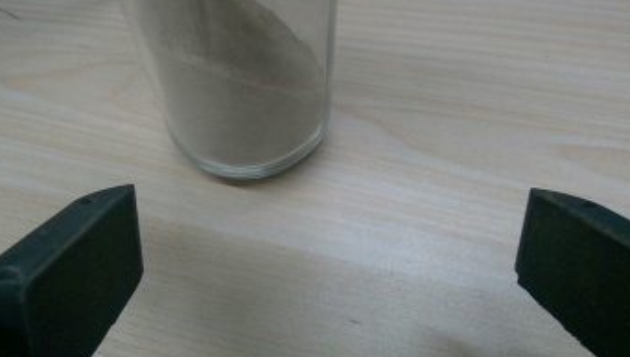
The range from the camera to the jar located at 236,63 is 13 cm.
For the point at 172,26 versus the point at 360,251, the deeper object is the point at 360,251.
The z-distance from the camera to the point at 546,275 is 9 cm.
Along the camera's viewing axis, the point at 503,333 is 14 cm out.
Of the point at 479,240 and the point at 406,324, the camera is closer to the point at 406,324.
